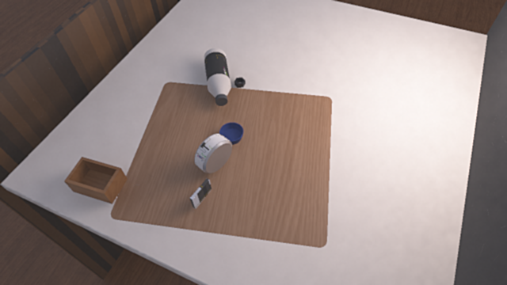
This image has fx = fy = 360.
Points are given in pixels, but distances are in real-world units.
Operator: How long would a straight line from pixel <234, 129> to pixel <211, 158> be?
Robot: ~13.9 centimeters
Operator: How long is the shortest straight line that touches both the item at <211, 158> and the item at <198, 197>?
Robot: ~2.0 centimeters
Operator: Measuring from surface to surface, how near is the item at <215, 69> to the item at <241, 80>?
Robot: ~1.4 centimeters
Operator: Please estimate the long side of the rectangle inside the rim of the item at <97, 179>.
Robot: ~8.4 centimeters
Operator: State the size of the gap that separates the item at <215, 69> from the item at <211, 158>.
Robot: ~12.2 centimeters
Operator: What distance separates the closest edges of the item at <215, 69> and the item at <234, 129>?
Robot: ~6.2 centimeters
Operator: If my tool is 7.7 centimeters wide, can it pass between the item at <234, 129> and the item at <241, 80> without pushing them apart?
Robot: Yes
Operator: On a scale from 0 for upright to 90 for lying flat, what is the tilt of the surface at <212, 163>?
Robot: ~0 degrees
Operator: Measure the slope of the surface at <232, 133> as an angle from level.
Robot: ~0 degrees
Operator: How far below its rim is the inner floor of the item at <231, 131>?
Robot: ~1.7 centimeters
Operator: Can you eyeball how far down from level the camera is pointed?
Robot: ~54 degrees
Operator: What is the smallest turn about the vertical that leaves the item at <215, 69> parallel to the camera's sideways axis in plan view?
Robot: ~81 degrees
